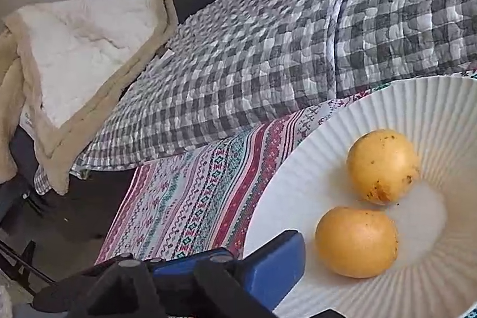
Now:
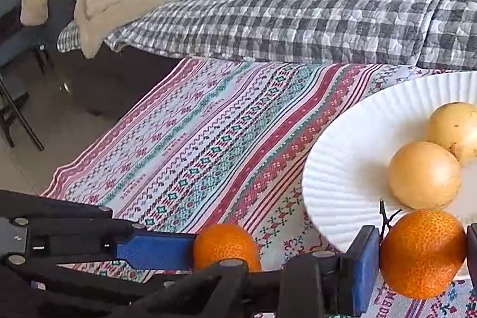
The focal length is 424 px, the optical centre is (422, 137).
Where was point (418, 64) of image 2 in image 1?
[338, 95]
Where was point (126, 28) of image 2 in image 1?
[84, 153]
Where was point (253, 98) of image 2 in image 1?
[200, 189]
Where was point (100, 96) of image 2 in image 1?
[92, 221]
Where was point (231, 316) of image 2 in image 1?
on the gripper
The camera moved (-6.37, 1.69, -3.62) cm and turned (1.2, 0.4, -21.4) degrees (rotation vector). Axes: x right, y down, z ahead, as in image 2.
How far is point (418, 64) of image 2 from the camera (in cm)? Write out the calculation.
In image 1: (338, 95)
Lens distortion: small
Without the rotation = (338, 95) rotated by (-1.2, -0.4, 21.4) degrees = (355, 75)
Shift in x = 355 - 418 = -63 px
Pixels from centre = 355 - 422 = -67 px
Depth = (focal length * move right - pixels from centre * move ahead) / shift = (424 * (-6.37) - (-67) * (-3.62)) / (-63) = (-2700.88 - 242.54) / (-63) = -2943.42 / (-63) = 46.7 cm
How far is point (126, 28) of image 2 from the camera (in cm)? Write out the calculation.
In image 1: (84, 153)
Lens distortion: too large to triangulate
Estimated depth: about 79.0 cm
